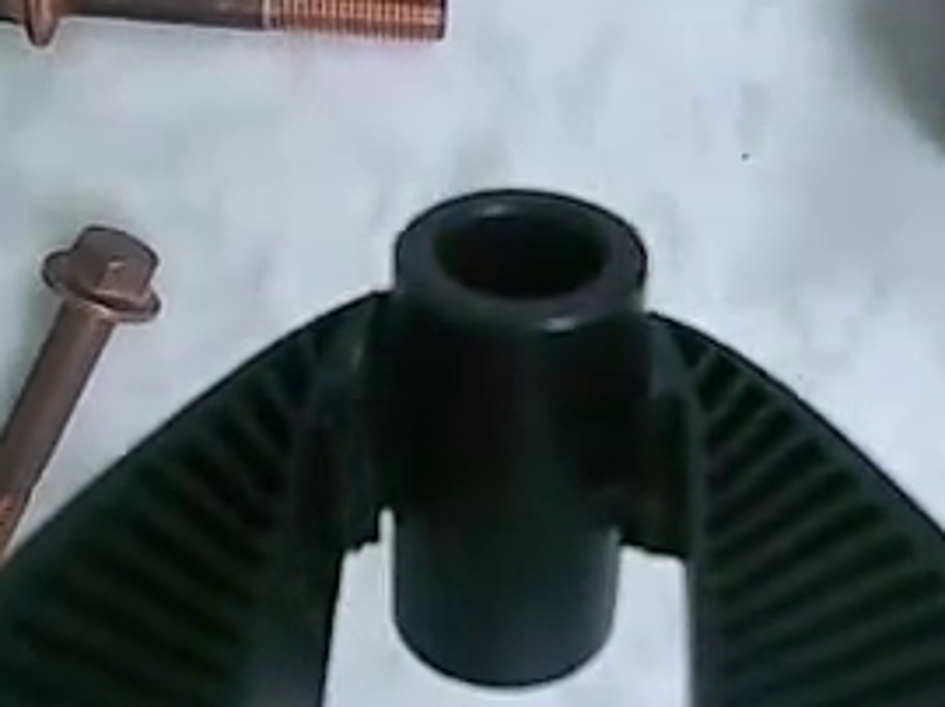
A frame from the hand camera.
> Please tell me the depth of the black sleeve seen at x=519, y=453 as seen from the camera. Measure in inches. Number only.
4.8
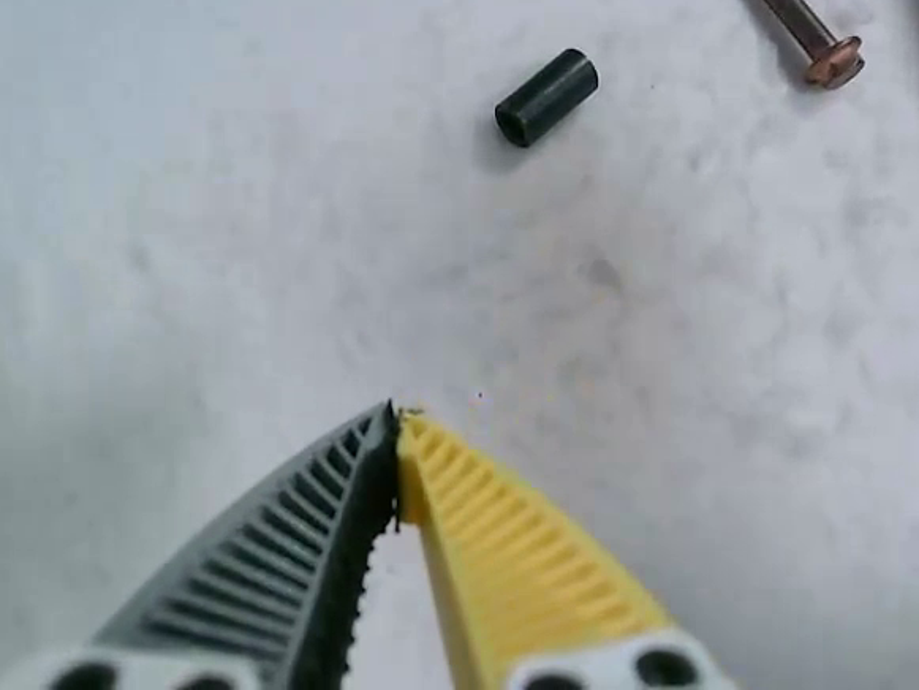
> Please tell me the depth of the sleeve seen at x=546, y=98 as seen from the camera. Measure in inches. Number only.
9.5
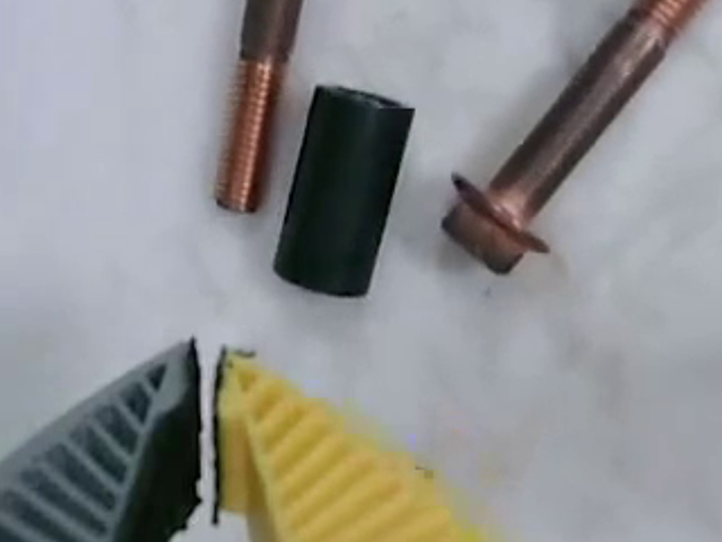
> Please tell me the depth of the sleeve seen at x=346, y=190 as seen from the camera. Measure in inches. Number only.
6.6
